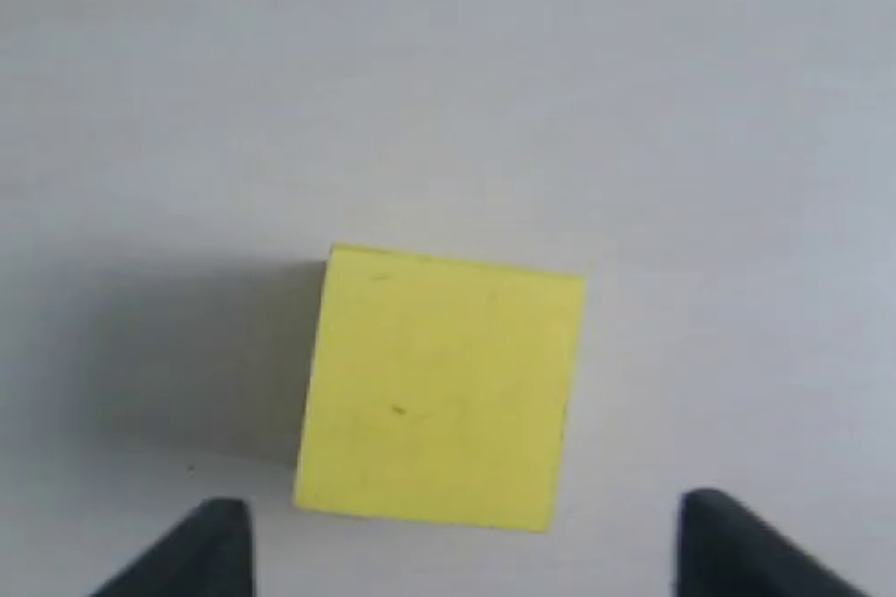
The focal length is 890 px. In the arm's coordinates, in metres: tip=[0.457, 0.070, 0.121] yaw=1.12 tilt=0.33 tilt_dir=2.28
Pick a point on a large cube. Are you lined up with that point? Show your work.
Large cube: pixel (444, 358)
Going straight down, the gripper lands at: (405, 439)
Error right in the picture: about 0.009 m
Error up in the picture: about 0.019 m
Picture right, in the arm's axes = (cos(yaw), sin(yaw)) = (cos(1.12), sin(1.12)) = (0.436, 0.900)
Picture up, in the arm's axes = (-sin(yaw), cos(yaw)) = (-0.900, 0.436)
Move = error right * picture right + error up * picture up = 0.009 * (0.436, 0.900) + 0.019 * (-0.900, 0.436) = (-0.013, 0.016) m
Goal = tip + move = (0.457, 0.070) + (-0.013, 0.016) = (0.444, 0.086) m
Distance to move = sqrt((-0.013)^2 + 0.016^2) = 0.021 m
Lined up (within 0.02 m)? 0.021 >= 0.02, so no
